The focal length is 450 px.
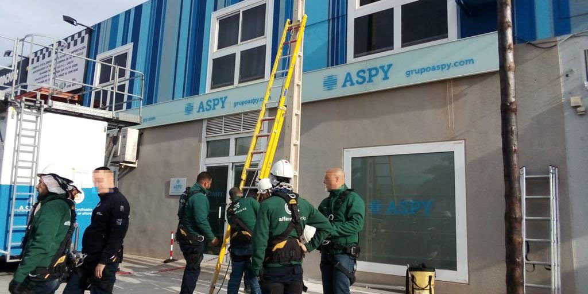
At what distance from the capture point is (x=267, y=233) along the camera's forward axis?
4020 millimetres

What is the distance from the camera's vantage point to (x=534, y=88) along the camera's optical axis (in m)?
7.12

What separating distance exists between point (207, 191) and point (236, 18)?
657cm

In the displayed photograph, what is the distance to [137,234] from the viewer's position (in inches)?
502

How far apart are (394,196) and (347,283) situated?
3571 mm

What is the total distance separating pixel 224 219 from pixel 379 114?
4.62 meters

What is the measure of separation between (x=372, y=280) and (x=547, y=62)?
15.3 ft

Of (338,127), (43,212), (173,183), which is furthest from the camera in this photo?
(173,183)

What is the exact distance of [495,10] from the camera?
24.9 feet

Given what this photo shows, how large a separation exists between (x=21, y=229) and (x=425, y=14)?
27.0ft

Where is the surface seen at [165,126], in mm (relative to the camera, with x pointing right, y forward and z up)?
(-3640, 12727, 578)

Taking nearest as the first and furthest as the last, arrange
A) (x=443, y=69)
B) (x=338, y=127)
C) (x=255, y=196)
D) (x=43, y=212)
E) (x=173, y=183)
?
(x=43, y=212), (x=255, y=196), (x=443, y=69), (x=338, y=127), (x=173, y=183)

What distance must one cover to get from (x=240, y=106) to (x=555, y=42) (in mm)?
6569

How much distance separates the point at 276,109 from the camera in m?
10.3

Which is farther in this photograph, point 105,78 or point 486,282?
point 105,78

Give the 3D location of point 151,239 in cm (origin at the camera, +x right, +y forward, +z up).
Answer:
(-392, 1233, -253)

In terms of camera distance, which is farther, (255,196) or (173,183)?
(173,183)

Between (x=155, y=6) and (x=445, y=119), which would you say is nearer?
(x=445, y=119)

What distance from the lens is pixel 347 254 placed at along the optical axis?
16.5 ft

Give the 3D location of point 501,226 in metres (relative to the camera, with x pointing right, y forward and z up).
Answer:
(3.27, 7.06, -1.25)

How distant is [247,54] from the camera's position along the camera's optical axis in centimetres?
1132

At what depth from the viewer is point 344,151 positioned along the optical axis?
8992mm

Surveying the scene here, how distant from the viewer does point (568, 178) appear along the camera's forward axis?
21.8 ft
